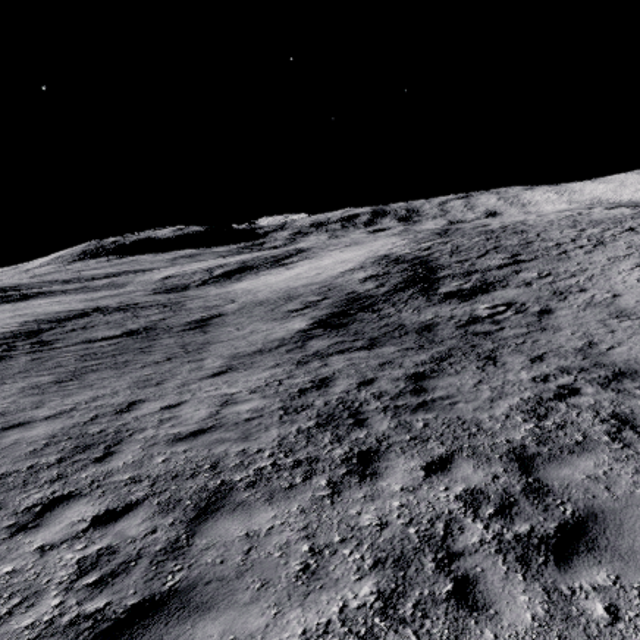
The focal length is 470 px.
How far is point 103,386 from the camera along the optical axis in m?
12.0

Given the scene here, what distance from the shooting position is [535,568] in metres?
4.47

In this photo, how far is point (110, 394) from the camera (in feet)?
37.3

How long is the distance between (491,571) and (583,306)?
1374cm

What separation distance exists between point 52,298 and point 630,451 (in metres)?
39.8

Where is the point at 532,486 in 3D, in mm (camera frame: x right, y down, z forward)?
(2558, 1970, 5825)

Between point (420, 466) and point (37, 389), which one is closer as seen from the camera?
point (420, 466)

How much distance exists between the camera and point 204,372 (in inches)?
504

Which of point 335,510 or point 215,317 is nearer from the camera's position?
point 335,510

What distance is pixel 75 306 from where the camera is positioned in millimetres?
28716

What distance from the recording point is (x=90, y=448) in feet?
26.9

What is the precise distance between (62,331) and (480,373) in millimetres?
17279

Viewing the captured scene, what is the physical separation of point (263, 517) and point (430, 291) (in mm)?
16520

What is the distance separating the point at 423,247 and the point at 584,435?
28.6 m

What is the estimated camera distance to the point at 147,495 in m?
6.43

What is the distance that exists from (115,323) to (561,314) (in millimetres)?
17755

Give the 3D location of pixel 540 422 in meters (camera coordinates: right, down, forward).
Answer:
(3.57, 1.61, 7.68)

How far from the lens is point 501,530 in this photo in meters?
5.06

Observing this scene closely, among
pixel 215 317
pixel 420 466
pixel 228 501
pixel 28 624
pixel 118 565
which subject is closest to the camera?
pixel 28 624

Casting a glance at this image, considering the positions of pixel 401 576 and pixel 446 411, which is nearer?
pixel 401 576

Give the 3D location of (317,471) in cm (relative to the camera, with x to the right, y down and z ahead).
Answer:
(-2, 203, 667)

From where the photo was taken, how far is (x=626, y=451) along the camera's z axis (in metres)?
6.45

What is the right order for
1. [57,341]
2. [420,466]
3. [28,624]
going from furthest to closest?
[57,341], [420,466], [28,624]
